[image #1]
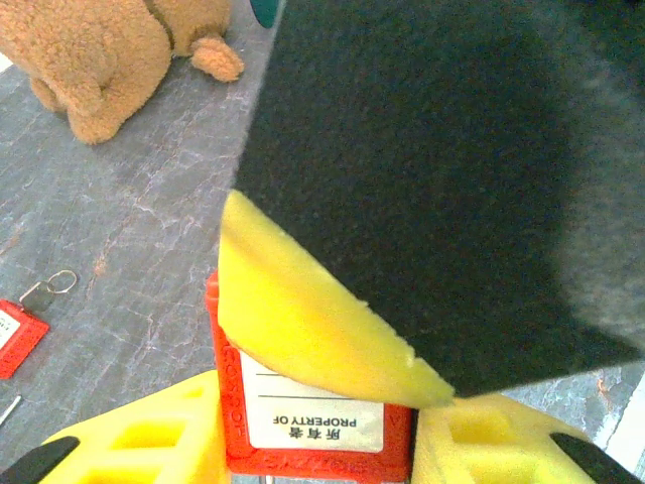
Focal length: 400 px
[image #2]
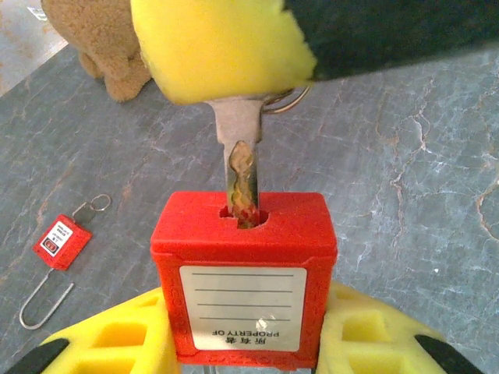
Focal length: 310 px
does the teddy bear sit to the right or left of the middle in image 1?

left

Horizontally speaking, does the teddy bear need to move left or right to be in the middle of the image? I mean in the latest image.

right

